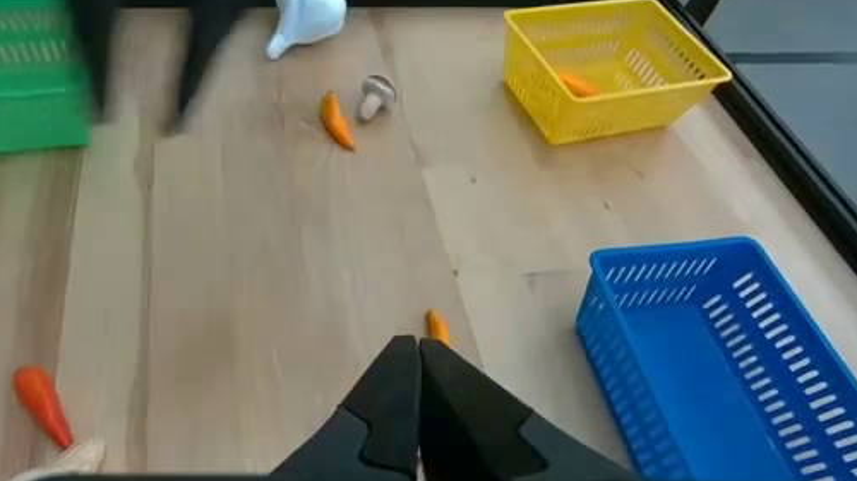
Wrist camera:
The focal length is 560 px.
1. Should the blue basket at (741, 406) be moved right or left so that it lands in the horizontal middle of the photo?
left
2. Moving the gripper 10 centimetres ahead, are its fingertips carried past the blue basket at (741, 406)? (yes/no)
No
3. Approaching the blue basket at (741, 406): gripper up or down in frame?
down
